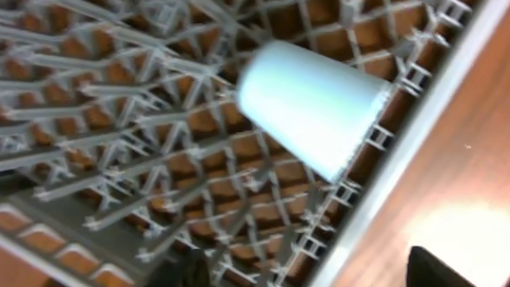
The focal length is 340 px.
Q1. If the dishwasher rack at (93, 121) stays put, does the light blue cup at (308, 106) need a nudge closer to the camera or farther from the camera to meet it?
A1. Farther.

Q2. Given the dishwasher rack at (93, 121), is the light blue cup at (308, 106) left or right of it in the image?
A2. Right.

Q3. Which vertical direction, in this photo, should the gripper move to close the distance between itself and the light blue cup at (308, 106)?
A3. Up.

